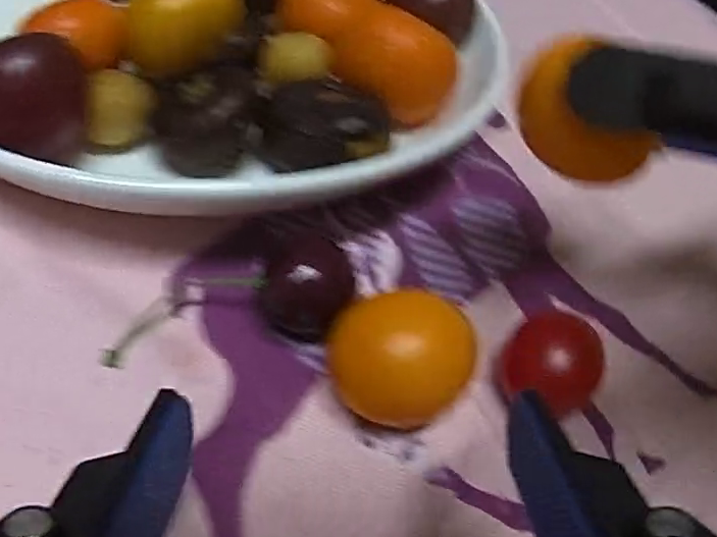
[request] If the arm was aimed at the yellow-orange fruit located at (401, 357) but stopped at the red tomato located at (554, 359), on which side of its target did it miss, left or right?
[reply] right
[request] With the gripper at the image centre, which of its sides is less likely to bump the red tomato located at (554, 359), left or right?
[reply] left
